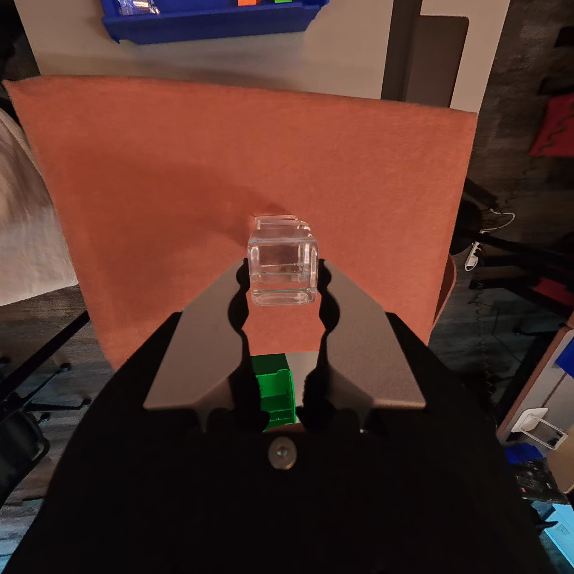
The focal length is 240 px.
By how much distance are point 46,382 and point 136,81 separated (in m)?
2.424

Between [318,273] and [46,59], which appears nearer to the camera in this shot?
[318,273]

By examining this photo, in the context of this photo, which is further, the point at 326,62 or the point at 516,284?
the point at 516,284

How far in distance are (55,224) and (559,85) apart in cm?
239.7

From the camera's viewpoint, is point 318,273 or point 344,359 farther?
point 318,273

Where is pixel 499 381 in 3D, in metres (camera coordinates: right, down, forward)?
(2.144, 0.957, 2.428)

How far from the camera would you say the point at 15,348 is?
1721mm

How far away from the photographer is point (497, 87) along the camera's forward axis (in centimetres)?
132.0

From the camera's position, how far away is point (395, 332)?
0.084 metres

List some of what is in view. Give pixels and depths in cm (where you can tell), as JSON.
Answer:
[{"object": "green bin", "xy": [275, 388], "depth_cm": 72.8}, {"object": "clear cube", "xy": [282, 271]}, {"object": "pale table", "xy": [217, 56], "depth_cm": 38.8}, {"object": "blue bin", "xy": [201, 21], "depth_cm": 31.9}, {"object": "orange cloth", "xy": [155, 186], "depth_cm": 21.1}]

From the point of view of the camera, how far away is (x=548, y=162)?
1531mm

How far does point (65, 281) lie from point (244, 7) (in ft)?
2.032

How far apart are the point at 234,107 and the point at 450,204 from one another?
0.224m

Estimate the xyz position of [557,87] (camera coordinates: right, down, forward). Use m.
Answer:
(1.514, -1.119, 1.350)

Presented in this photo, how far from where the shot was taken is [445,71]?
1.407ft

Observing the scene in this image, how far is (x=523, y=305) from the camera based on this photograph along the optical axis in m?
2.050

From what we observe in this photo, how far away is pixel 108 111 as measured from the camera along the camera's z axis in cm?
18.7

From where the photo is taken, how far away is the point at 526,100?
136.4cm
